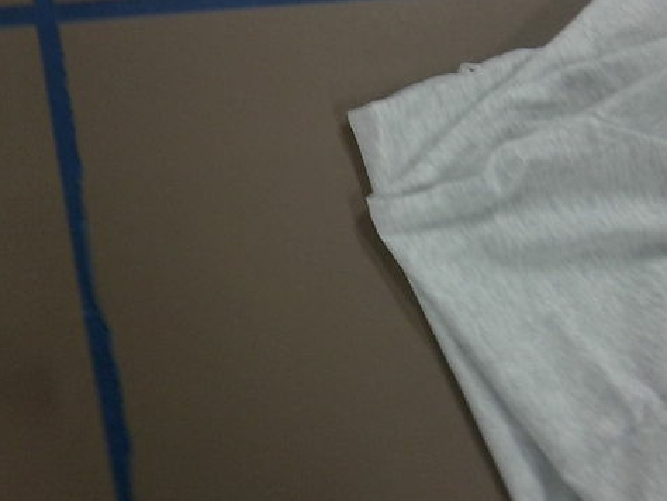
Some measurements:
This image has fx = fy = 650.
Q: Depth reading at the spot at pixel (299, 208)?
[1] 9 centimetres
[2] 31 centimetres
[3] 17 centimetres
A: 2
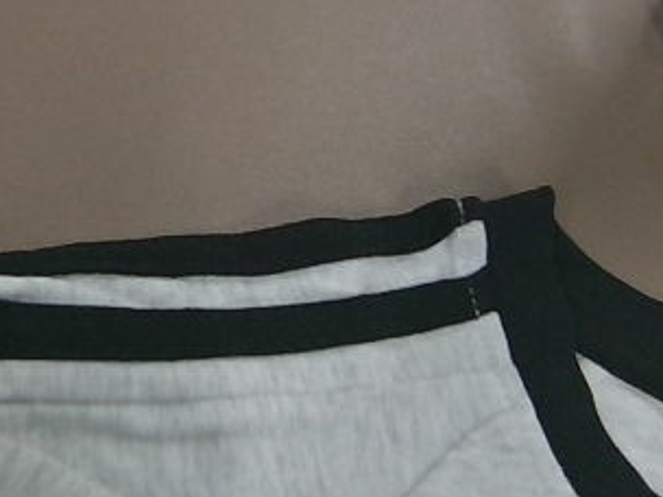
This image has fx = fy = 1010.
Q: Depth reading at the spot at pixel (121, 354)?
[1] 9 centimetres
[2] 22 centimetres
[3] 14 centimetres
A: 2
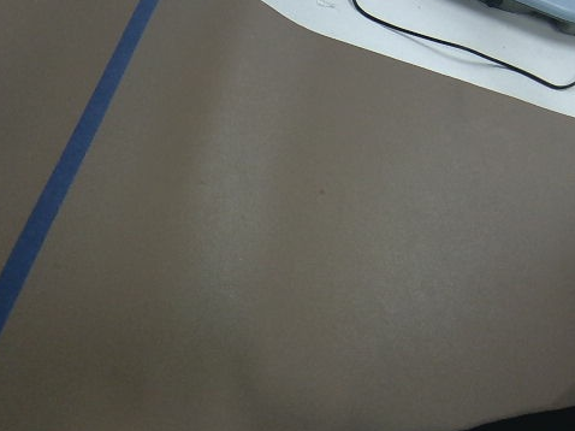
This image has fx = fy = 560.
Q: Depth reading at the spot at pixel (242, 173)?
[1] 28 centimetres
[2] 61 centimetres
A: 1
